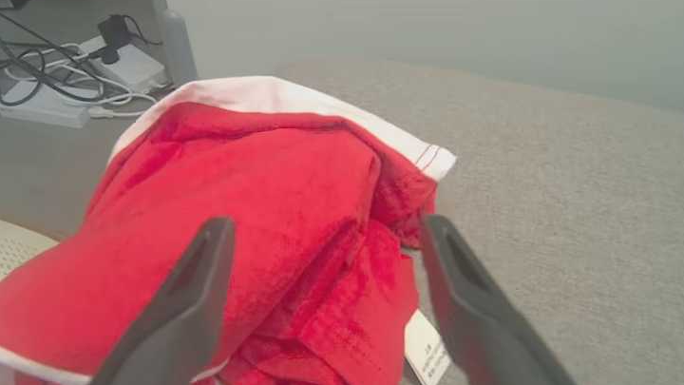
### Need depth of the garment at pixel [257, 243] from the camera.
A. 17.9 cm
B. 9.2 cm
A

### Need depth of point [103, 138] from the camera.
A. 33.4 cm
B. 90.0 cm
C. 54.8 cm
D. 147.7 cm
B

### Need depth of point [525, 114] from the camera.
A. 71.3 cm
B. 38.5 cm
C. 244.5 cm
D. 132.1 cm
B

